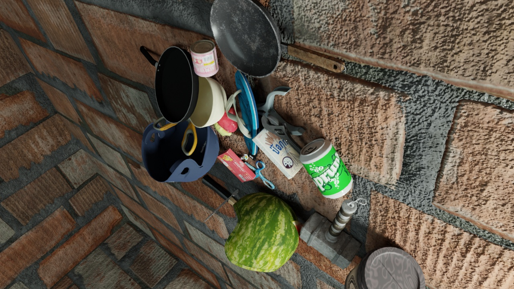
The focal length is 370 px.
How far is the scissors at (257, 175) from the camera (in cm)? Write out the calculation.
Edges: (244, 162), (274, 188)
Physical size parallel to the image plane ≈ 13.5 cm
Size in the image = √((274 − 244)² + (188 − 162)²) = 40 px
Distance from the camera = focal length × physical size / size in the image = 370 × 13.5 / 40 = 124.9 cm
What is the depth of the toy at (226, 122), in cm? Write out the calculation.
Edges: (214, 128), (234, 108)
Physical size parallel to the image plane ≈ 8.5 cm
Size in the image = √((234 − 214)² + (128 − 108)²) = 28 px
Distance from the camera = focal length × physical size / size in the image = 370 × 8.5 / 28 = 112.3 cm
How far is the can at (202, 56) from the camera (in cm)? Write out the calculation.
Edges: (204, 39), (205, 77)
Physical size parallel to the image plane ≈ 10.1 cm
Size in the image = √((205 − 204)² + (77 − 39)²) = 38 px
Distance from the camera = focal length × physical size / size in the image = 370 × 10.1 / 38 = 98.3 cm
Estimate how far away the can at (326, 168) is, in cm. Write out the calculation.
Edges: (310, 142), (344, 195)
Physical size parallel to the image plane ≈ 15.8 cm
Size in the image = √((344 − 310)² + (195 − 142)²) = 63 px
Distance from the camera = focal length × physical size / size in the image = 370 × 15.8 / 63 = 92.8 cm
